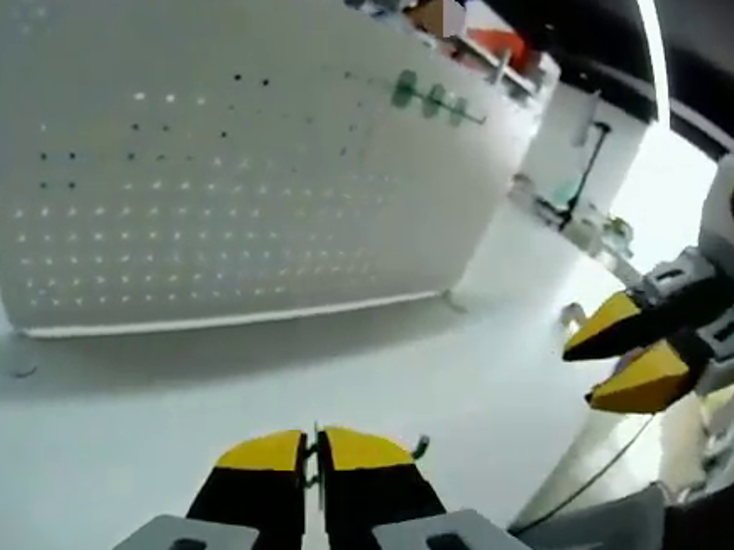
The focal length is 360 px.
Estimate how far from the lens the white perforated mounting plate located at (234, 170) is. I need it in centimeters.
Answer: ~30.0 centimeters
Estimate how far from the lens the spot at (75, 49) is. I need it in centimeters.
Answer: ~15.3 centimeters
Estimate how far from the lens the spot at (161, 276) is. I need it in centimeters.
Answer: ~32.1 centimeters
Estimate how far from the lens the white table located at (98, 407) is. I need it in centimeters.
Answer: ~24.8 centimeters
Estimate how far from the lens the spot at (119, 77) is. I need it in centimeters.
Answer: ~18.9 centimeters
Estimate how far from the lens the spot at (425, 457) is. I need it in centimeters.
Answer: ~36.4 centimeters
